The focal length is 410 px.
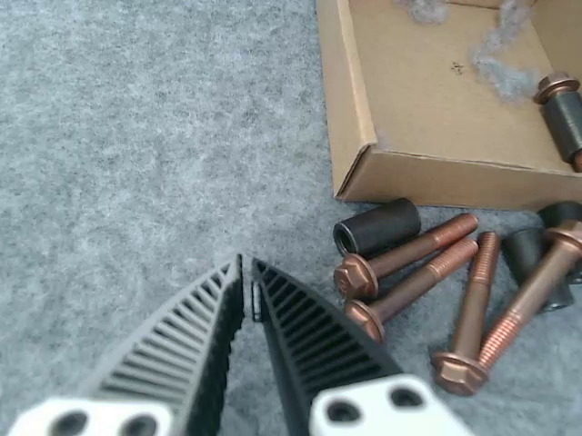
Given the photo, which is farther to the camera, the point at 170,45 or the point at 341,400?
the point at 170,45

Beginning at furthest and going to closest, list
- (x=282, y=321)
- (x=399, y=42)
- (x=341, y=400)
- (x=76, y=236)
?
1. (x=399, y=42)
2. (x=76, y=236)
3. (x=282, y=321)
4. (x=341, y=400)

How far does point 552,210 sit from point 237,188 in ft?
0.49

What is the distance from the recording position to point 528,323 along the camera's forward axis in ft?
0.59

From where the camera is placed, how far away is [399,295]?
0.16 metres

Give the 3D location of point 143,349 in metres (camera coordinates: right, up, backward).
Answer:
(-0.030, -0.028, -0.088)

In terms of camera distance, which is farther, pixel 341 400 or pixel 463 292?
pixel 463 292

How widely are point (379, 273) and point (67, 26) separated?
0.20 meters

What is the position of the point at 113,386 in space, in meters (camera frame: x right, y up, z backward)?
(-0.032, -0.033, -0.079)

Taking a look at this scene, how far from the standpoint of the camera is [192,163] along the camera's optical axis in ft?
0.61

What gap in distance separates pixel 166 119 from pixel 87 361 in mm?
109

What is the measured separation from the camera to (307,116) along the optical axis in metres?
0.21

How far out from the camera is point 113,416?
6.9cm

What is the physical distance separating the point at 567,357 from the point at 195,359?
0.551ft

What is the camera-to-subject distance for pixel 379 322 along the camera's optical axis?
0.507 feet

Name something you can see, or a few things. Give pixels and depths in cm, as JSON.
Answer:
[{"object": "dark sleeve", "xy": [376, 227], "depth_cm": 17.1}]

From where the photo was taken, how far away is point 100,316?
0.15 meters

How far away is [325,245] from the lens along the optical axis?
177mm
